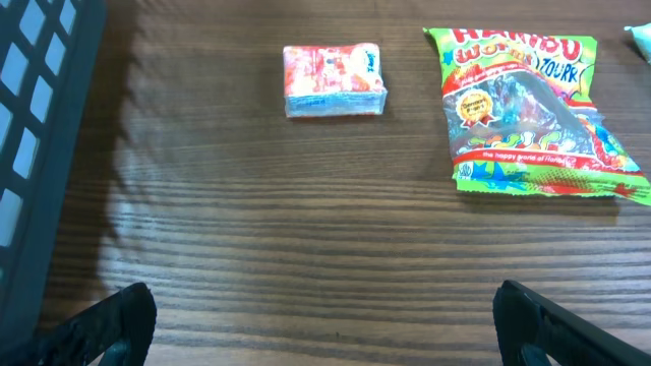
**Along the line the hand is pointing, how far ahead of the fingertips does the colourful snack packet @ (534, 146) lie? Use a full sentence.**
In the pointing direction, the distance still to close between the jaws and the colourful snack packet @ (534, 146) is 13.1cm.

**In the gripper's own frame, what is the left/right and up/down move toward the colourful snack packet @ (534, 146)? Use a full sentence.**
The horizontal and vertical correction to target the colourful snack packet @ (534, 146) is 13.5cm right and 0.0cm up.

